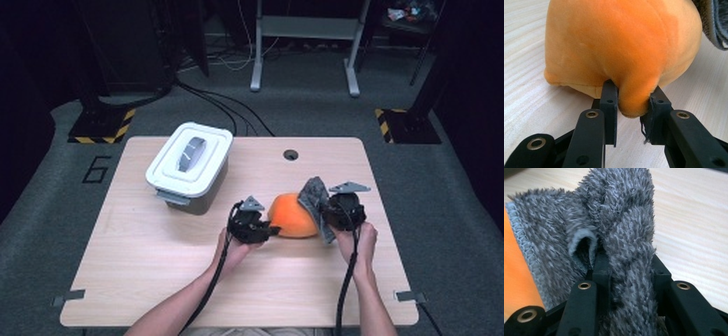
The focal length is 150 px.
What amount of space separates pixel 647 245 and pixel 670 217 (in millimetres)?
203

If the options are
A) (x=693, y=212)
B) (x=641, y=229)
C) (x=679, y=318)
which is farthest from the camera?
(x=693, y=212)

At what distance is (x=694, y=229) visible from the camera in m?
0.25

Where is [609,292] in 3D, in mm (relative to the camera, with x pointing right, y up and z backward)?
(-3, -20, -75)

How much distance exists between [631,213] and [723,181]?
1.141 feet

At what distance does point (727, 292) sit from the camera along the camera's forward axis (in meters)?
0.20

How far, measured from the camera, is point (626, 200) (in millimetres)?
87

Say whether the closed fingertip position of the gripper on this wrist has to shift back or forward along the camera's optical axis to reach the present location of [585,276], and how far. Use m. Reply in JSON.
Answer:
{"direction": "back", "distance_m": 0.022}

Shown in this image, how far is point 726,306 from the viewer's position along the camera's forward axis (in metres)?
0.19

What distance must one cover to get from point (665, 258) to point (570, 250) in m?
0.17

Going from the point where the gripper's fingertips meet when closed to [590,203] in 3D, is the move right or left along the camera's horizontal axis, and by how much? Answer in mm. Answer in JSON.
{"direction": "left", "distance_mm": 22}

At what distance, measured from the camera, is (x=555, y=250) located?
0.298ft

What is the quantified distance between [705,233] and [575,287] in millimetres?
247

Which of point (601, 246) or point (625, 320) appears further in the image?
point (601, 246)

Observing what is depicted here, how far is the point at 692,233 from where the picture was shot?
247 millimetres

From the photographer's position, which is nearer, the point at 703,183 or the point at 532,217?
the point at 532,217

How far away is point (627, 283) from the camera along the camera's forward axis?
0.07 metres

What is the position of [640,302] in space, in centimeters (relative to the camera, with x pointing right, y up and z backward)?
(1.1, -2.4, -7.1)

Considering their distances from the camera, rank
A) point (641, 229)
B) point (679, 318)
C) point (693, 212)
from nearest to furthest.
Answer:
point (679, 318), point (641, 229), point (693, 212)

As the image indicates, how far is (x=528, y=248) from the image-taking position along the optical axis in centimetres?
9.1

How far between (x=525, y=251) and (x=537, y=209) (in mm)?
27

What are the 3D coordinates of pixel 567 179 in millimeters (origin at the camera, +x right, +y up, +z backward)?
(-96, 143, -296)

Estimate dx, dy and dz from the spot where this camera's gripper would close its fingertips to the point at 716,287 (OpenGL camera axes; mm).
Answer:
(127, -40, -91)

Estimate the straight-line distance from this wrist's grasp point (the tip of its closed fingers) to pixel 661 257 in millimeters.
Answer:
124

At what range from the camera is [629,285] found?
0.07 meters

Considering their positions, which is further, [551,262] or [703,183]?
[703,183]

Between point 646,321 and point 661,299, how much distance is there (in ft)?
0.05
